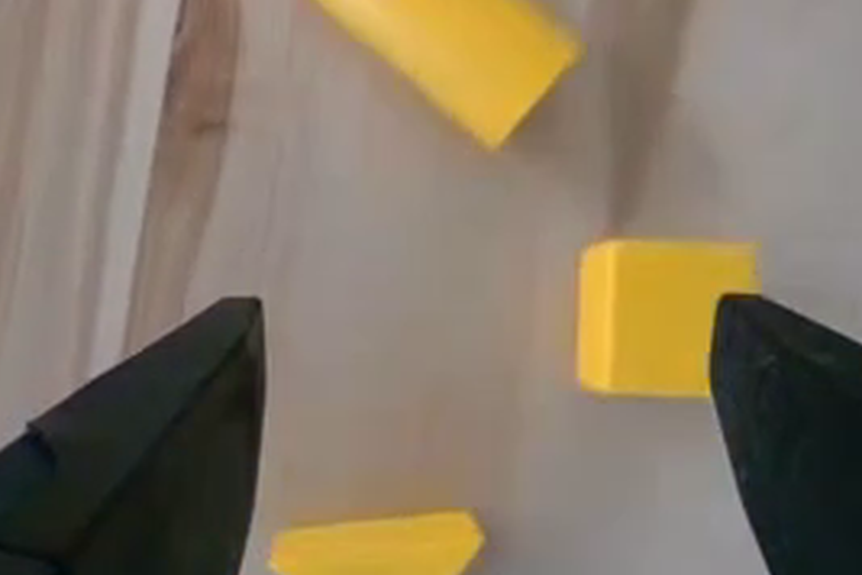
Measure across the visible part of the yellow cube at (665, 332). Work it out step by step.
True size ≈ 3.0 cm
Edge pixels: (664, 394), (669, 239)
Apparent size = √((669 − 664)² + (394 − 239)²) = 155 px
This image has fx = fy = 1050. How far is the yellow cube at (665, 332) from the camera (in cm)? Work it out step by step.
Distance = focal length × true size ÷ apparent size = 1050 × 3.0 ÷ 155 = 20.3 cm
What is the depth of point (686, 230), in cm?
23.5
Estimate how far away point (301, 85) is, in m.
0.237
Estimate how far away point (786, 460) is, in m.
0.090
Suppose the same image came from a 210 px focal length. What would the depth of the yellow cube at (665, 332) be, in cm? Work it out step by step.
Distance = focal length × true size ÷ apparent size = 210 × 3.0 ÷ 155 = 4.1 cm
